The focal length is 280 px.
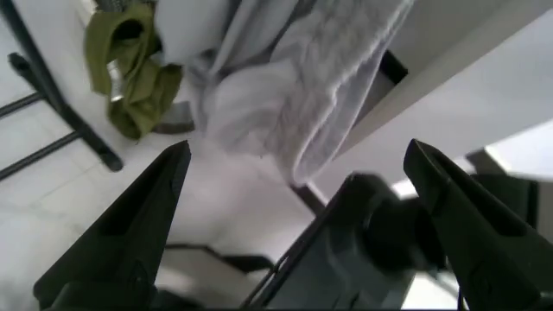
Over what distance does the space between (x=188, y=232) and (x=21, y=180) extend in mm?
408

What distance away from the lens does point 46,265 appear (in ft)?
2.015

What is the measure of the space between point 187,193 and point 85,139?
290 millimetres

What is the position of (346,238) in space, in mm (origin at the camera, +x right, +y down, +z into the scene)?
(82, 97, 329)

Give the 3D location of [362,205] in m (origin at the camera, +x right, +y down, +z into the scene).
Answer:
(0.106, 0.061, 0.348)

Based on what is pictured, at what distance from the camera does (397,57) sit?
120.8 cm

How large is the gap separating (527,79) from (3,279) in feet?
3.302

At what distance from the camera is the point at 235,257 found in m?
0.546

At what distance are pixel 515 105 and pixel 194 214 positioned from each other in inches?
28.36

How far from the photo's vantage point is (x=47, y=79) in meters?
0.592

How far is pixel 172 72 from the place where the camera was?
416mm

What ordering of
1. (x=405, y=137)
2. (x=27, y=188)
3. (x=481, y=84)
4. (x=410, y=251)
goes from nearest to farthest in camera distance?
(x=410, y=251) → (x=481, y=84) → (x=405, y=137) → (x=27, y=188)

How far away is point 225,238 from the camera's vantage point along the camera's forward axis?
0.781 metres

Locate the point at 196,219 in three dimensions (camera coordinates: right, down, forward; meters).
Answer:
(-0.219, 0.176, 0.769)

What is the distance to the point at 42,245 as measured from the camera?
0.625 metres

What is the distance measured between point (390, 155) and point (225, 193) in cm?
46.3

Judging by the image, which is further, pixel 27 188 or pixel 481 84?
pixel 27 188

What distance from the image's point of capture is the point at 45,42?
793 millimetres

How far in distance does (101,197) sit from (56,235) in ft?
0.398

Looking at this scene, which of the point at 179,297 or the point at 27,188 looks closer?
the point at 179,297

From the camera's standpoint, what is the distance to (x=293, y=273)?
0.294 meters

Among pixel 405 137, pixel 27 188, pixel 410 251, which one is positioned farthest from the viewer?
pixel 27 188

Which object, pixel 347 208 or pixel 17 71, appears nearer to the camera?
pixel 347 208
